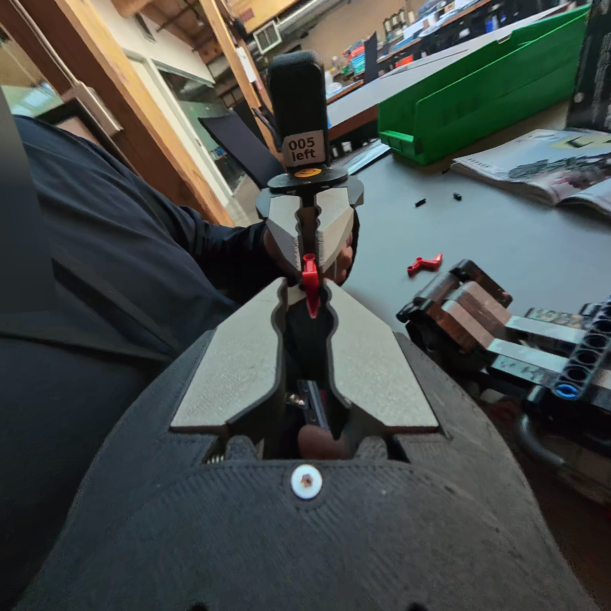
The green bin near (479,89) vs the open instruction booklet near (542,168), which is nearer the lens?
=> the open instruction booklet
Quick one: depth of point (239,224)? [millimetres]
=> approx. 3629 millimetres
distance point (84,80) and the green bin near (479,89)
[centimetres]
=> approx. 95.9 centimetres
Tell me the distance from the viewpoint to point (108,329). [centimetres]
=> approx. 19.8 centimetres
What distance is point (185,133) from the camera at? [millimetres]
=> approx. 4578 millimetres
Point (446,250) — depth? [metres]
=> approx. 0.280 metres
